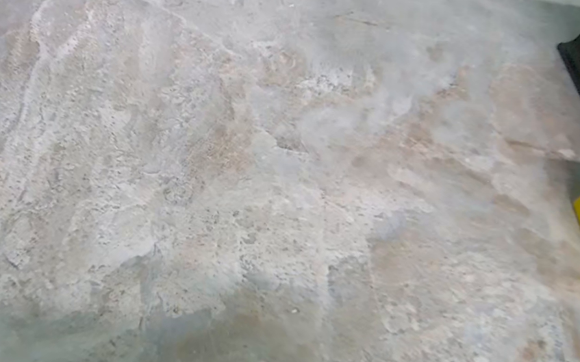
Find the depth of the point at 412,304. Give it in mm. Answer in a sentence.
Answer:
The photo places the point at 412,304 at a depth of 188 millimeters.
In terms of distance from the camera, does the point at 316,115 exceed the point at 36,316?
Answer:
yes
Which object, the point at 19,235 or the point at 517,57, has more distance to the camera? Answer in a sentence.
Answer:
Seen from the camera, of the point at 19,235 and the point at 517,57 the further one is the point at 517,57.
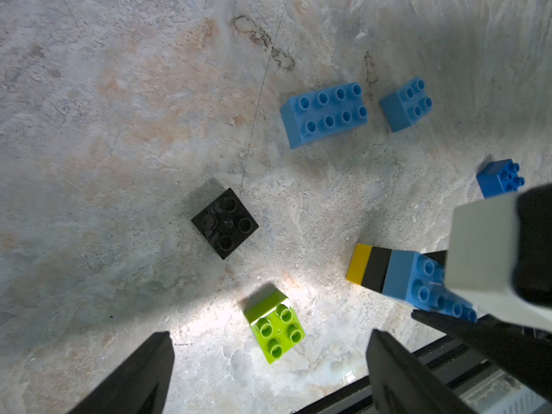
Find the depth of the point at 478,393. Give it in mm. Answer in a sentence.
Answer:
The photo places the point at 478,393 at a depth of 254 millimeters.
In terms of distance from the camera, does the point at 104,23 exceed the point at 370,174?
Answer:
no
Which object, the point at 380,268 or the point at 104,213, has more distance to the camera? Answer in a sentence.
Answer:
Seen from the camera, of the point at 380,268 and the point at 104,213 the further one is the point at 380,268.
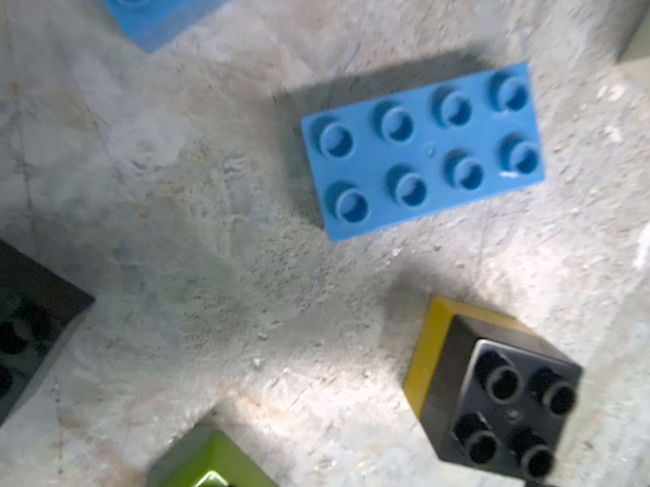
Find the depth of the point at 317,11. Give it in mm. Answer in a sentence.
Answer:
The photo places the point at 317,11 at a depth of 142 millimeters.
